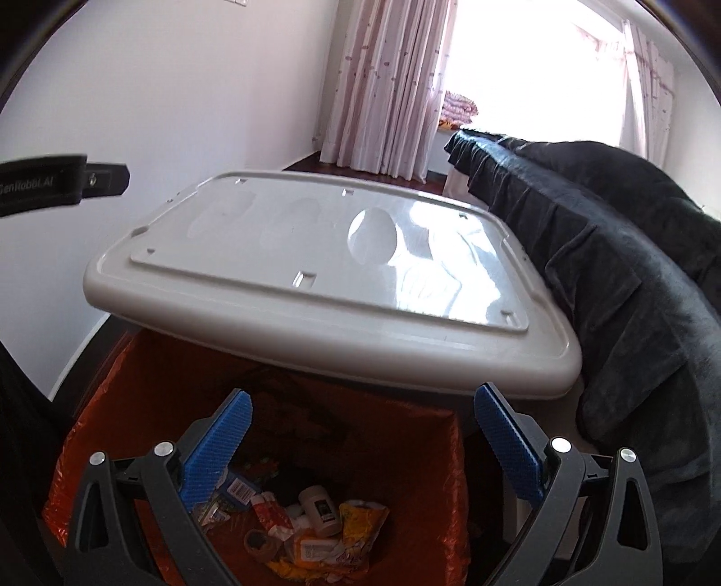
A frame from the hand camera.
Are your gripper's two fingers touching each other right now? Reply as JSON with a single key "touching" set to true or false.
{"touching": false}
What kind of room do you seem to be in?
A bedroom
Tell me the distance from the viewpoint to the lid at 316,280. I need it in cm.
27.8 centimetres
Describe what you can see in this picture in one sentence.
An open gripper with blue pads is in front of a bin lined with a reddish-orange bag holding some wrappers and bottles, with a raised pale plastic lid behind it, a dark-covered bed to the right and a bright curtained window in the background.
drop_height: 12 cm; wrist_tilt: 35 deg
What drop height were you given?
12 cm
